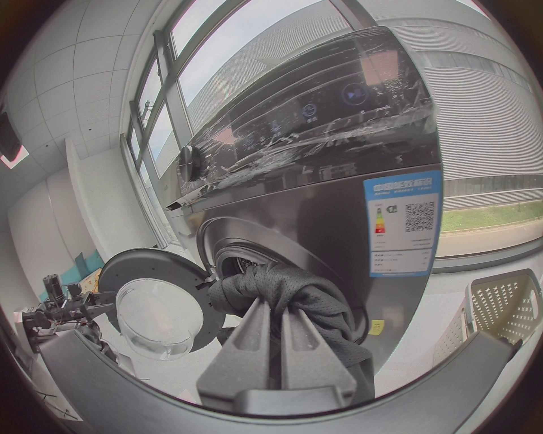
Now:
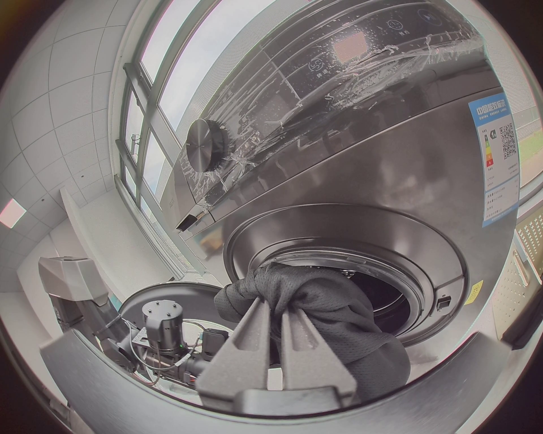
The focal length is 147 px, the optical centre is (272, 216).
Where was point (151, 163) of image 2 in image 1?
[158, 128]
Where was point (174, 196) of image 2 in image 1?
[168, 184]
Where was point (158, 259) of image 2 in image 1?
[145, 225]
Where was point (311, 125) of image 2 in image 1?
[244, 176]
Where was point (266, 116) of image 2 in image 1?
[222, 162]
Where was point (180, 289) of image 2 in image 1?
[159, 255]
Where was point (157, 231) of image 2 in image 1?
[150, 197]
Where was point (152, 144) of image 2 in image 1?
[162, 115]
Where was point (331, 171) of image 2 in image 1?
[254, 205]
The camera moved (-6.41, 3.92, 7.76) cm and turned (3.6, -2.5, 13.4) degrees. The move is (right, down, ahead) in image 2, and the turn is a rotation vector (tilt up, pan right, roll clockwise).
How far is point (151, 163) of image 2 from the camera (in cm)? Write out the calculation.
In image 1: (158, 128)
Lens distortion: too large to triangulate
Depth ≈ 153.2 cm
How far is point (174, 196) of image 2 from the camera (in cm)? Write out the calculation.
In image 1: (168, 184)
Lens distortion: too large to triangulate
Depth ≈ 24.7 cm
